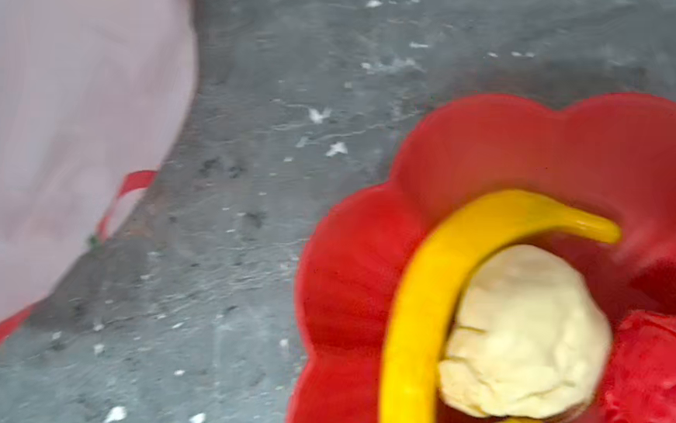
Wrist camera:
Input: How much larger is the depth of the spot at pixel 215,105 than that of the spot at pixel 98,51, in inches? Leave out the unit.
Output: 3.0
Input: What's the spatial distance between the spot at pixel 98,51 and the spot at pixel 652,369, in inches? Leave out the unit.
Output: 11.3
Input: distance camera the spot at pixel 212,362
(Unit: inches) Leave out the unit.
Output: 12.4
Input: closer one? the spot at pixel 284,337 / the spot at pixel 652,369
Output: spot at pixel 652,369
